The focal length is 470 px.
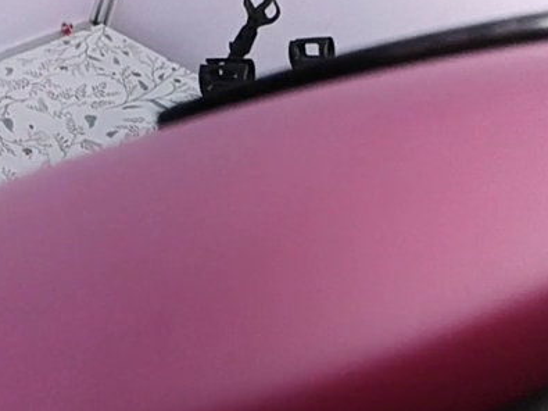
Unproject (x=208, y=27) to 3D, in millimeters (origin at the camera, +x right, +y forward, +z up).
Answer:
(-123, 846, 336)

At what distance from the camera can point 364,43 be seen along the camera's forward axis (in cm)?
77.1

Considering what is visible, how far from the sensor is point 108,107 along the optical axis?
659mm

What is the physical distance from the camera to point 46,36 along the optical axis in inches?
29.70

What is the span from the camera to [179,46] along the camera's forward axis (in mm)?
882

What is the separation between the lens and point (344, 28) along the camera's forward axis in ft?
2.524

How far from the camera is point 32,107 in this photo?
58.8cm

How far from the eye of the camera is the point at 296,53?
0.525 meters

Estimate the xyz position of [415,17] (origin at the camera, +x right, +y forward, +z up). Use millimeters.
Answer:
(232, 720, 313)

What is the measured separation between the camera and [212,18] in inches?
32.88

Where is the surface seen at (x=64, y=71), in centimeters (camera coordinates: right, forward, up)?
(-32.9, 67.9, 21.4)

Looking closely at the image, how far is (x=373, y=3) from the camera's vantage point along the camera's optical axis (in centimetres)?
73.2
